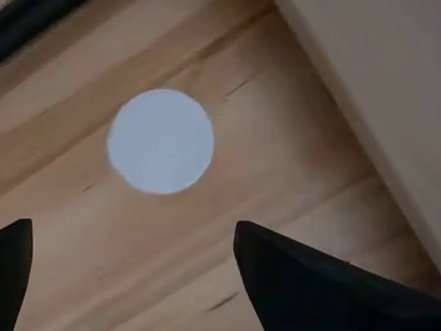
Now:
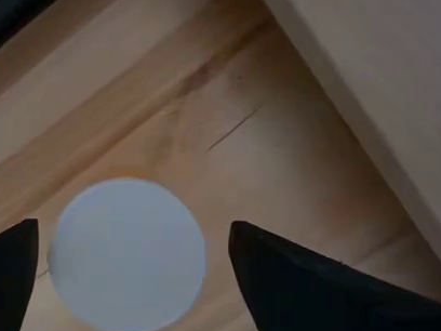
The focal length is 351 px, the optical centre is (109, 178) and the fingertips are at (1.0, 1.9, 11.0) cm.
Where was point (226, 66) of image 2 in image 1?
[237, 39]
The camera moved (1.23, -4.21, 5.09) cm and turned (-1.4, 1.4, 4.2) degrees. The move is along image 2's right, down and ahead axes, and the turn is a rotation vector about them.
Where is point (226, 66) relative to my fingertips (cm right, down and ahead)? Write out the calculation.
Match in image 1: (237, 39)
Lens distortion: small
Without the rotation = (237, 39) rotated by (1.4, -1.4, -4.2) degrees = (218, 21)
Parallax in y = 21 - 66 = -45 px
Pixels from centre = 21 - 178 = -157 px
Depth = (focal length * move down - pixels from centre * move ahead) / parallax = (351 * (-4.21) - (-157) * 5.09) / (-45) = (-1477.71 - (-799.13)) / (-45) = -678.58 / (-45) = 15.1 cm
Right of the camera = (x - centre x) * depth / focal length = (226 - 109) * 15.1 / 351 = 5.0 cm
Down from the camera = (y - centre y) * depth / focal length = (66 - 178) * 15.1 / 351 = -4.8 cm
Offset = (right, down, depth) - fingertips = (5.0, -4.8, 15.1) - (1.0, 1.9, 11.0) = (4.0, -6.7, 4.1) cm
Between the fingers? no
